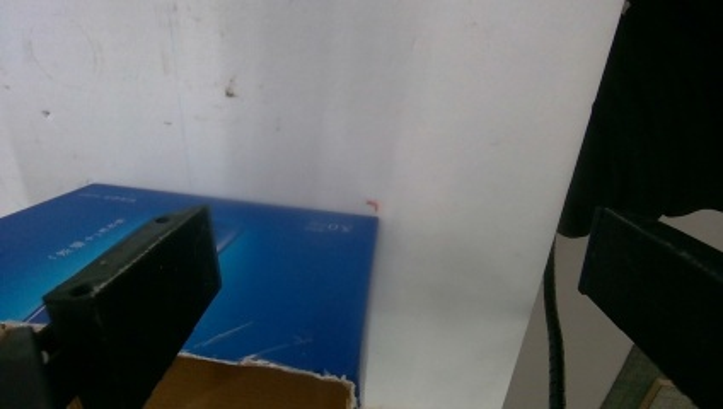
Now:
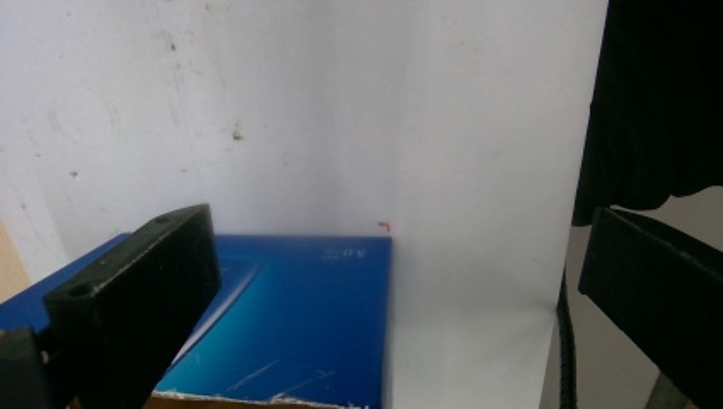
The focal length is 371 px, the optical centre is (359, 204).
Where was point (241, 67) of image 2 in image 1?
[243, 19]
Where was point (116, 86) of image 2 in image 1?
[104, 21]
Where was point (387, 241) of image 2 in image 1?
[374, 220]
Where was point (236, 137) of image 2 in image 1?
[229, 94]
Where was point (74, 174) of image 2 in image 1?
[46, 113]
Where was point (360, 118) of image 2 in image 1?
[362, 89]
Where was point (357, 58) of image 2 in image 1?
[366, 26]
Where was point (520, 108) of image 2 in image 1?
[525, 98]
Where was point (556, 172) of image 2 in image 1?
[551, 169]
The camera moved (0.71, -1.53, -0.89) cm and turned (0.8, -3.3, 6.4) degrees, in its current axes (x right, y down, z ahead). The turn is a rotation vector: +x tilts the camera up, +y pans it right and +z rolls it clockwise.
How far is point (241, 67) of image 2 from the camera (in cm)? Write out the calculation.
In image 1: (243, 19)
Lens distortion: small
With the camera's turn undone = (243, 19) rotated by (-0.8, 3.3, -6.4) degrees = (248, 41)
Parallax in y = 41 - 67 = -26 px
Pixels from centre = 41 - 204 = -163 px
Depth = (focal length * move down - pixels from centre * move ahead) / parallax = (371 * (-1.53) - (-163) * (-0.89)) / (-26) = (-567.63 - 145.07) / (-26) = -712.7 / (-26) = 27.4 cm
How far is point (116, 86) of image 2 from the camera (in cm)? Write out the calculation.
In image 1: (104, 21)
Lens distortion: small
With the camera's turn undone = (104, 21) rotated by (-0.8, 3.3, -6.4) degrees = (118, 61)
Parallax in y = 61 - 86 = -25 px
Pixels from centre = 61 - 204 = -143 px
Depth = (focal length * move down - pixels from centre * move ahead) / parallax = (371 * (-1.53) - (-143) * (-0.89)) / (-25) = (-567.63 - 127.27) / (-25) = -694.9 / (-25) = 27.8 cm
